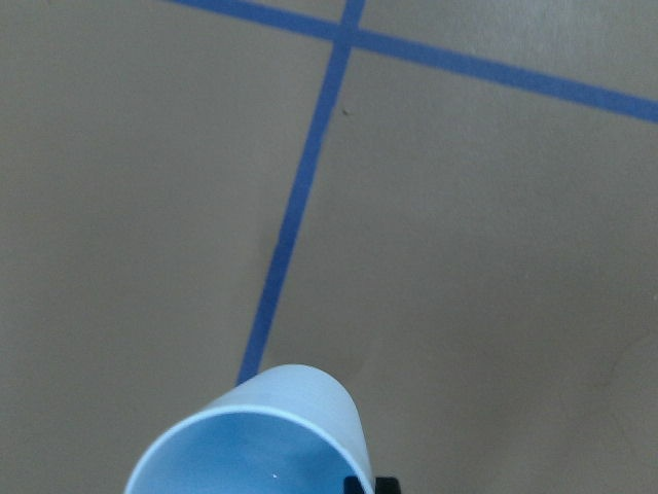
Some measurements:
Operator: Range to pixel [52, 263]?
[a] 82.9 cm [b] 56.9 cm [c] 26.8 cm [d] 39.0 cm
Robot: [c]
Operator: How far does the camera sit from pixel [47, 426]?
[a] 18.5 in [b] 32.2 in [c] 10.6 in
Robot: [c]
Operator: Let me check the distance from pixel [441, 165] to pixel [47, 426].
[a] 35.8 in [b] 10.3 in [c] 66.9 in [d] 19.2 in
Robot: [b]
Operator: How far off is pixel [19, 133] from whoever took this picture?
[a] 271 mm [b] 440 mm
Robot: [a]
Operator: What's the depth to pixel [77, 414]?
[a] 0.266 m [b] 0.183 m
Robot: [a]
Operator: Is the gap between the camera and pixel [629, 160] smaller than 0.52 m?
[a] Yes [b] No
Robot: [a]
